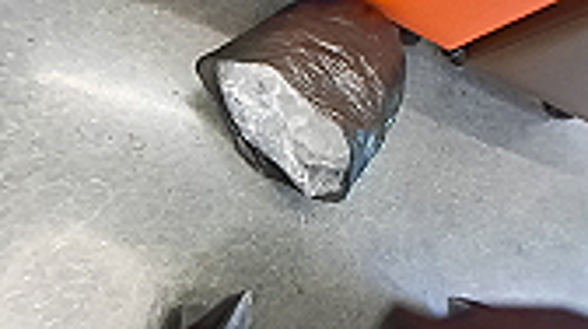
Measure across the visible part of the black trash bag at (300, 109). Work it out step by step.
Actual span ≈ 32.3 cm
Opposite edges: (238, 148), (399, 50)
Span in the image = √((399 − 238)² + (148 − 50)²) = 188 px
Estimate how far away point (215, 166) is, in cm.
57.1
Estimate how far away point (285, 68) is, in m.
0.413
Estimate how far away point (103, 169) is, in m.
0.504
